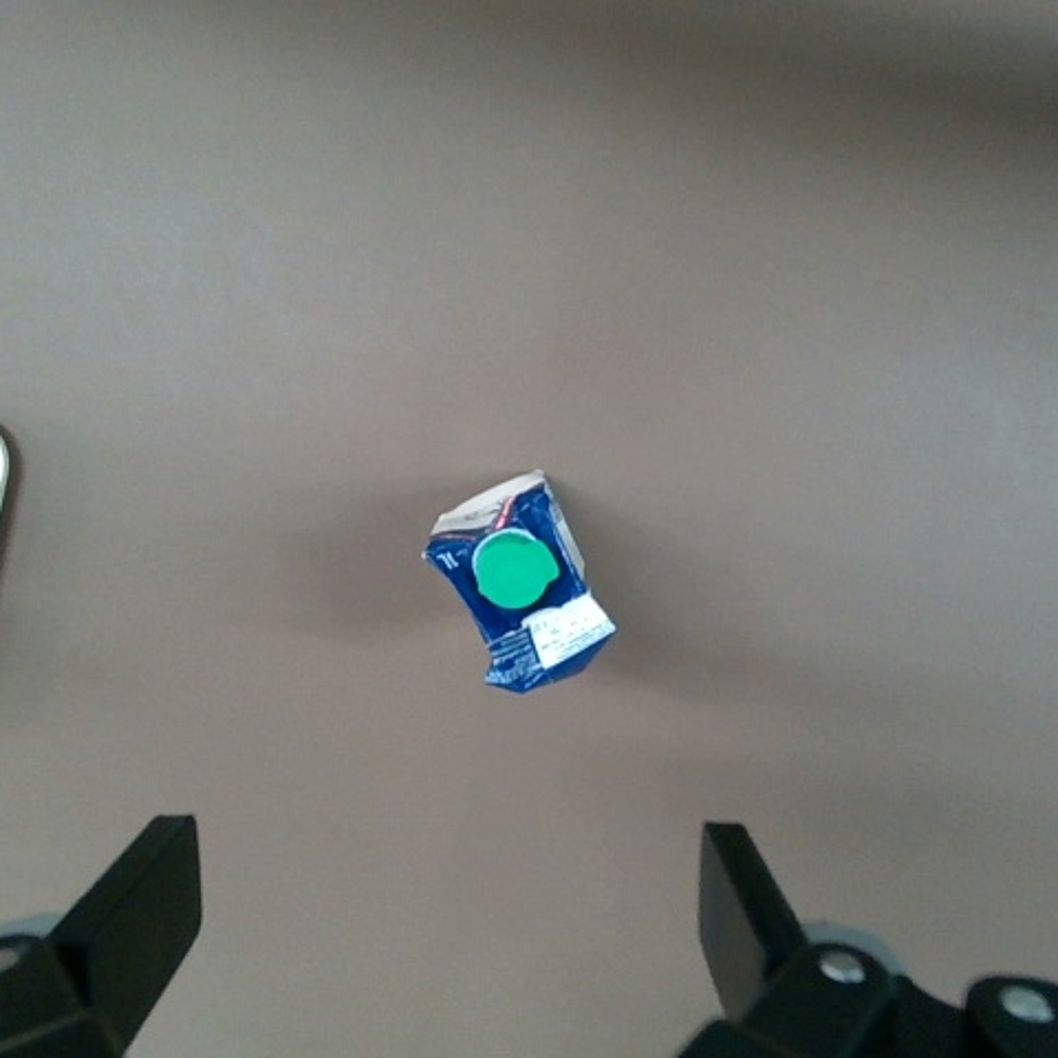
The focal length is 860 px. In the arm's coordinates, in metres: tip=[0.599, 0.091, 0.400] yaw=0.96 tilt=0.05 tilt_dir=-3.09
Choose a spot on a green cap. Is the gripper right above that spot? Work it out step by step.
Green cap: at (516, 567)
Going straight down, the gripper lands at: (499, 630)
Error right in the image ≈ 0.007 m
Error up in the image ≈ 0.028 m
Image right, in the arm's axes = (cos(yaw), sin(yaw)) = (cos(0.96), sin(0.96)) = (0.574, 0.819)
Image up, in the arm's axes = (-sin(yaw), cos(yaw)) = (-0.819, 0.574)
Move = error right · image right + error up · image up = 0.007 · (0.574, 0.819) + 0.028 · (-0.819, 0.574) = (-0.019, 0.022) m
New position = tip + move = (0.599, 0.091) + (-0.019, 0.022) = (0.580, 0.113) m
Length of the move = √((-0.019)² + 0.022²) = 0.029 m
Lined up (within 0.02 m)? 0.029 ≥ 0.02, so no
